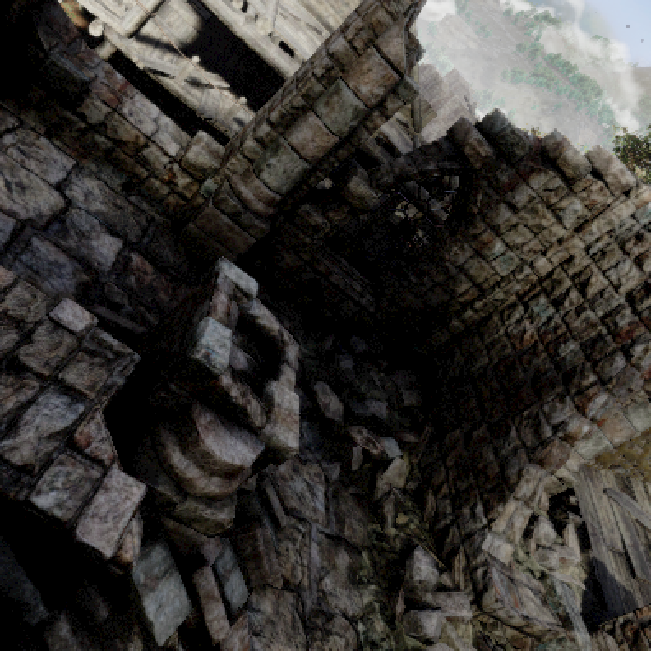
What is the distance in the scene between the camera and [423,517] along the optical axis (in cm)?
886

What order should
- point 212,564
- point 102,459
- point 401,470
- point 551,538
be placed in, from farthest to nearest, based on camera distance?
1. point 551,538
2. point 401,470
3. point 212,564
4. point 102,459

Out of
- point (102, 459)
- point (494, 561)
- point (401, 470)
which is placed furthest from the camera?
point (401, 470)

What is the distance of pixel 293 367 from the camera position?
5.45 m

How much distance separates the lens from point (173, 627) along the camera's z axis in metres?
4.42

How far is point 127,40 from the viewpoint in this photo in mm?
11733

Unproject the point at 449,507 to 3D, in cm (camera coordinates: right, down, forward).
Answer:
(194, 278, 873)

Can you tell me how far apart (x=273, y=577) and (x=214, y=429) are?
270 cm

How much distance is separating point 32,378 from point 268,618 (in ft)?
12.3

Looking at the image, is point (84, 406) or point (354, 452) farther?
point (354, 452)

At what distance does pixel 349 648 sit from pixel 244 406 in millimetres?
3784

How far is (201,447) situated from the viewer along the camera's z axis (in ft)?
13.7

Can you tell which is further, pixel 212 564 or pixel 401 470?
pixel 401 470

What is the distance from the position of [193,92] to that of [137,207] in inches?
247

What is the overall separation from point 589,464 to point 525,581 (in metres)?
6.82

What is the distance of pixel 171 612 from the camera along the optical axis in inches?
174

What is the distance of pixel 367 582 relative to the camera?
7320 mm

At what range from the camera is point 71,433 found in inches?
144

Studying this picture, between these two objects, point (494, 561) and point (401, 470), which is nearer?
point (494, 561)

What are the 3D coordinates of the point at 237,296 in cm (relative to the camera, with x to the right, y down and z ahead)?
(-85, -30, 502)

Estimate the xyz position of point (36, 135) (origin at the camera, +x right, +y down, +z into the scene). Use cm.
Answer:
(-421, -279, 729)

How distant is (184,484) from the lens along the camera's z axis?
13.9 feet

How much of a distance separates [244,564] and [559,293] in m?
6.87
